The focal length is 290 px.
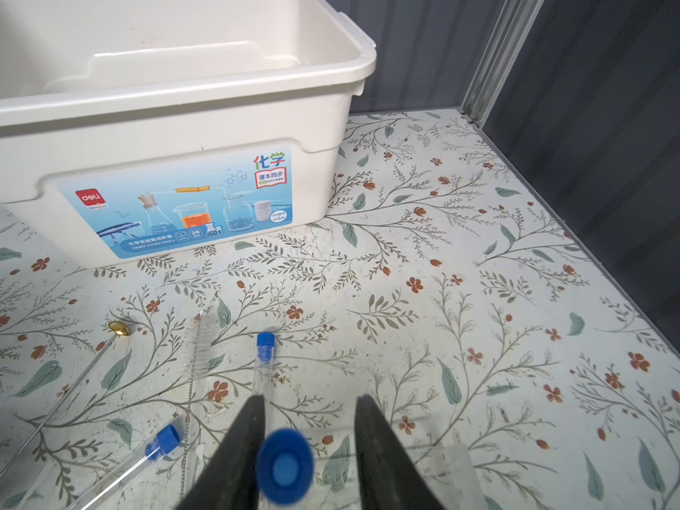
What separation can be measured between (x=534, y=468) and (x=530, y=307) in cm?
13.4

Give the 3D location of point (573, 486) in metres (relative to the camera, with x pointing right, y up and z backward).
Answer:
(0.163, -0.153, -0.225)

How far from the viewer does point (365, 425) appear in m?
0.084

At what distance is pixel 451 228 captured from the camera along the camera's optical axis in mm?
361

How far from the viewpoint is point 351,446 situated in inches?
8.66

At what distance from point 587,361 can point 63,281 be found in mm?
507

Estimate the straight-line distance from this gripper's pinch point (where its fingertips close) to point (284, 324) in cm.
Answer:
17.9

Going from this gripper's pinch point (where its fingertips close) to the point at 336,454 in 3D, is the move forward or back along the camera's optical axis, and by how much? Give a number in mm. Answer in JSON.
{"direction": "forward", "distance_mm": 121}

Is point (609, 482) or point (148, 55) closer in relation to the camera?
point (609, 482)

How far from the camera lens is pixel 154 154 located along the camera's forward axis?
0.199 meters

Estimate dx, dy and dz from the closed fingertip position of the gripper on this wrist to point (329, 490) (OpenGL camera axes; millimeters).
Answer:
(2, -105, -108)

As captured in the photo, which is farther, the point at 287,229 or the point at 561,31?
the point at 561,31

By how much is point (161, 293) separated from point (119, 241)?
61 mm

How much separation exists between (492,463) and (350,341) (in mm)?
130

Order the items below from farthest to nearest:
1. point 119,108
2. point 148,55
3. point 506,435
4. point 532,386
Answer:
point 148,55 > point 532,386 > point 506,435 > point 119,108

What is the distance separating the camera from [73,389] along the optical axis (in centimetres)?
21.5

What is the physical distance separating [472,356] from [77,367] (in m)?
0.346

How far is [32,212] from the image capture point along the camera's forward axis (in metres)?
0.199

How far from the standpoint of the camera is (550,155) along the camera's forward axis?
1.524ft

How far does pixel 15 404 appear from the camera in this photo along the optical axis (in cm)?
20.3

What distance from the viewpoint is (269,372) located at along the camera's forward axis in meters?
0.238

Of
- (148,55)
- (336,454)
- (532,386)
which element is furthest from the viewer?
(148,55)

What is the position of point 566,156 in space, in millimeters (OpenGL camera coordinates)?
(319, 133, -442)

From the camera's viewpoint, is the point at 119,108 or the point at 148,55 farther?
the point at 148,55

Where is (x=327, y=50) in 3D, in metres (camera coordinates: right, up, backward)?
(-0.013, 0.184, -0.271)

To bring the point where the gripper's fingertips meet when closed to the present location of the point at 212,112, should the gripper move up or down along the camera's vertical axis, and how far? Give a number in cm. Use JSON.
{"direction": "up", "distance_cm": 14.2}

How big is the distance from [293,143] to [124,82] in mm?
257
